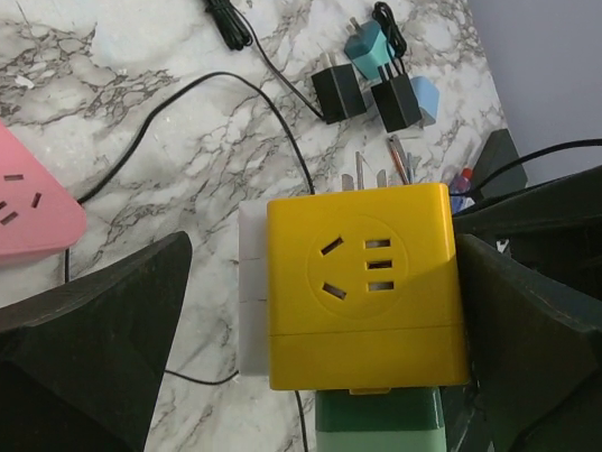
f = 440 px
* **gripper lateral delta to the pink triangular power strip at x=31, y=219:** 5 inches to the left
* **fingers to the black adapter plug at x=335, y=84 forward along the gripper's axis:** 9 inches
* **L/R of the yellow cube at x=366, y=303 w.r.t. gripper:** right
